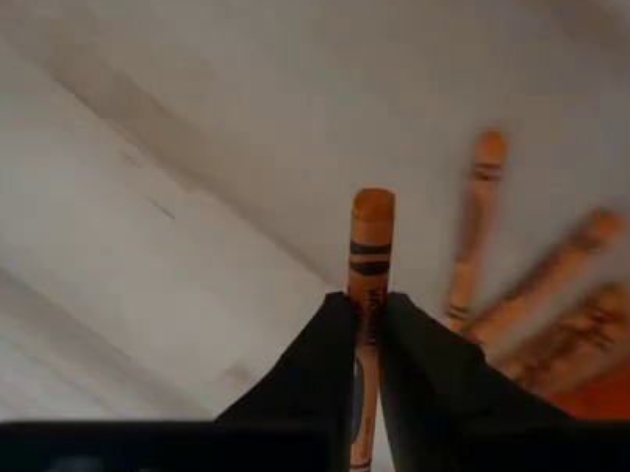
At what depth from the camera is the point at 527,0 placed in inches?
5.75

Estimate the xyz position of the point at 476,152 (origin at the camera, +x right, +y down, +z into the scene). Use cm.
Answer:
(5.5, -2.8, 17.0)

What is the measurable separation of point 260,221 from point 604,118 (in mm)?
128

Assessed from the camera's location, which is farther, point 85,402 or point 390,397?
point 85,402

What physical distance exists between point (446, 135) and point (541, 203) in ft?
0.139

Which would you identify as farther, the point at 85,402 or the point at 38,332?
the point at 85,402

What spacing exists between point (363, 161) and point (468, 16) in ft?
0.192

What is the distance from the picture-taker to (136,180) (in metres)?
0.208

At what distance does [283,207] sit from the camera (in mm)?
200

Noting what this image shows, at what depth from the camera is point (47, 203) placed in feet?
0.738

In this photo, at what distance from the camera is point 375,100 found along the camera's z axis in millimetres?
171

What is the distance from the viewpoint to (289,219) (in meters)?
0.202

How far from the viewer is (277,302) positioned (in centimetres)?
22.5

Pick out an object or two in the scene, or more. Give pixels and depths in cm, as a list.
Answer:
- orange crayon (371,233): 9.2 cm

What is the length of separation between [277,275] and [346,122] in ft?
0.245

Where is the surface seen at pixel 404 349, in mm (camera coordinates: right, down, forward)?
(14, 18, 82)

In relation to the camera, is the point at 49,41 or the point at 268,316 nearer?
the point at 49,41

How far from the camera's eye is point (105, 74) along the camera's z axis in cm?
18.8
